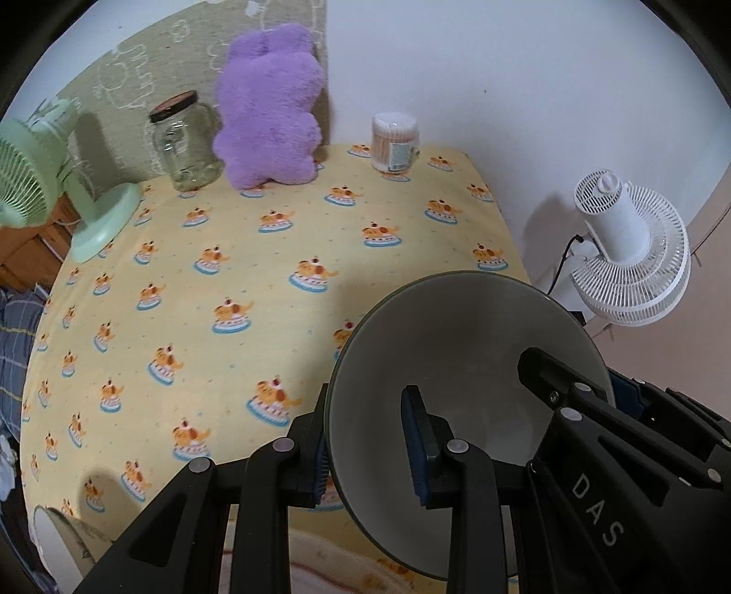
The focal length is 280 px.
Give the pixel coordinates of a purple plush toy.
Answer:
(270, 119)

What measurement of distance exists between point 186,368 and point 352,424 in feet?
0.613

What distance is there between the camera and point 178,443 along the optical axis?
0.575 ft

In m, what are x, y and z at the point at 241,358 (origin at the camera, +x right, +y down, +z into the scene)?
(-0.104, 0.033, 0.213)

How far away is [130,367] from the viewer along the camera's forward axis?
7.87 inches

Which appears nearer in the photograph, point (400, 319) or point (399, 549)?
point (399, 549)

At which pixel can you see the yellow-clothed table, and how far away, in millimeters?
[192,320], 226 millimeters

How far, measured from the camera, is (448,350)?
134mm

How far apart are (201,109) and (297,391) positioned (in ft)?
1.219

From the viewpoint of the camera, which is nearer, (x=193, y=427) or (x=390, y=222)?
(x=193, y=427)

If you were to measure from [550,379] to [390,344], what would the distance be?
0.070 m

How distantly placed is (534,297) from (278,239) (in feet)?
0.789

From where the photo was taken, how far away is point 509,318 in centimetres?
12.2

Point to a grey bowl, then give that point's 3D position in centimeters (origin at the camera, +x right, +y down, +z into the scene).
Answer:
(471, 361), at (5.3, 2.2, 13.6)

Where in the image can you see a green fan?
[55, 183]

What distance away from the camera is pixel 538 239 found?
0.575 meters

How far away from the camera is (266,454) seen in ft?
0.225

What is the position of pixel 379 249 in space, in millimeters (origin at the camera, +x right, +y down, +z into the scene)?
(11, -68, 267)

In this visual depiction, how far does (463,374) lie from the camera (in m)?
0.137

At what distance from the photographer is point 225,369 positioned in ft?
0.681

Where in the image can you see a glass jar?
(183, 142)
